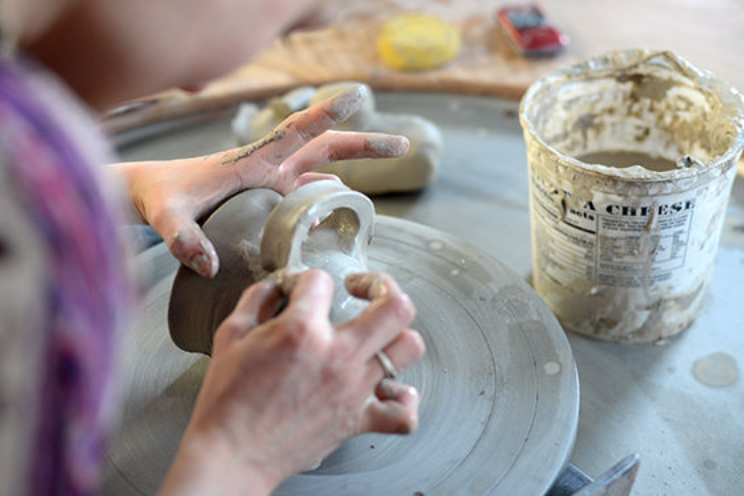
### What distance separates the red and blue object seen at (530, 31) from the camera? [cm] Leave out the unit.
126.0

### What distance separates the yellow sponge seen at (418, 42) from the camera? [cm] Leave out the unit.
121.4

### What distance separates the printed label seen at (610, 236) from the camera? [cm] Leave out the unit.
86.5

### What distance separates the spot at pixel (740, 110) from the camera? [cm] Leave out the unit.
86.6

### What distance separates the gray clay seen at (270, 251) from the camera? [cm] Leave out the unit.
77.2

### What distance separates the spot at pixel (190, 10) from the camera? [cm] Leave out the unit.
61.8

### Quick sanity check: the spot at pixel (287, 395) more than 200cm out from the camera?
nope

